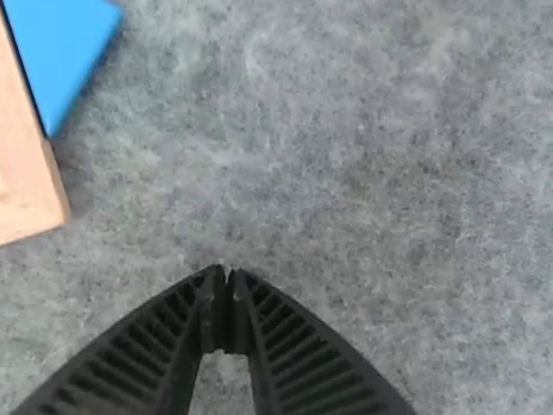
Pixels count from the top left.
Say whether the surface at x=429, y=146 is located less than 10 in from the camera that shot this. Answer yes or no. Yes.
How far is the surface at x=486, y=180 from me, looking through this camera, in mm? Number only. 154
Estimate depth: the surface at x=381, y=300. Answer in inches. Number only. 5.8
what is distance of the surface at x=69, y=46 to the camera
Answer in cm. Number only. 12.1
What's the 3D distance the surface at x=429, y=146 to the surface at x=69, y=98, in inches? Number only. 3.7
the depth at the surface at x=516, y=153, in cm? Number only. 15.6
